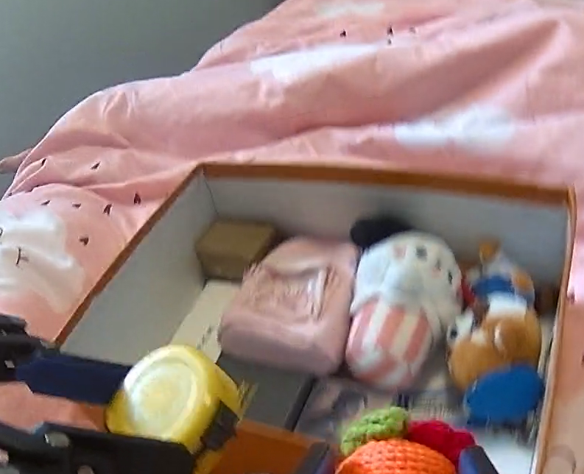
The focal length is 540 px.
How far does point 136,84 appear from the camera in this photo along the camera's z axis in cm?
71.5

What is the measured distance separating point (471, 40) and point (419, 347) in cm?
38.6

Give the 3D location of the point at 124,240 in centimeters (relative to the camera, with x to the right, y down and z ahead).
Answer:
(-17.8, -0.1, 57.0)

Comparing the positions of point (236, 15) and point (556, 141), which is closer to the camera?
point (556, 141)

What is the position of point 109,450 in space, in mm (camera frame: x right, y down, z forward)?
(-57, 60, 150)

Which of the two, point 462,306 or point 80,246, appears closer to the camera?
point 462,306

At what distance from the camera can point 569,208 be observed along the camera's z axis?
32.3cm

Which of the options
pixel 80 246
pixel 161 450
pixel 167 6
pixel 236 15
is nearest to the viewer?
pixel 161 450

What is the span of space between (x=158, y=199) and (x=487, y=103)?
36.8cm

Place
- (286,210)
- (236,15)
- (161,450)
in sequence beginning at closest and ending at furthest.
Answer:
(161,450) < (286,210) < (236,15)

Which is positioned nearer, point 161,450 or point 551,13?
point 161,450

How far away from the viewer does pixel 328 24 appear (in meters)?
0.906

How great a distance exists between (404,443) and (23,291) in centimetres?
41.6

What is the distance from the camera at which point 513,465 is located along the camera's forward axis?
29.9 centimetres

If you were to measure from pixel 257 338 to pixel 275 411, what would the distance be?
5.1cm

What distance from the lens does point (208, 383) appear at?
18.9cm

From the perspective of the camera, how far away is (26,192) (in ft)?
2.007

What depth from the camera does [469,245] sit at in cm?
39.3

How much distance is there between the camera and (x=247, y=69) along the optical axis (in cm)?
69.6

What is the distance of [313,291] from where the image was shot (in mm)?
389

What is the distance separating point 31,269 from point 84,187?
0.565ft

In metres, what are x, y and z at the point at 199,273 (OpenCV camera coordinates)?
(-0.080, 0.030, 0.475)

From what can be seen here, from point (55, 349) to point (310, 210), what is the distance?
263 mm
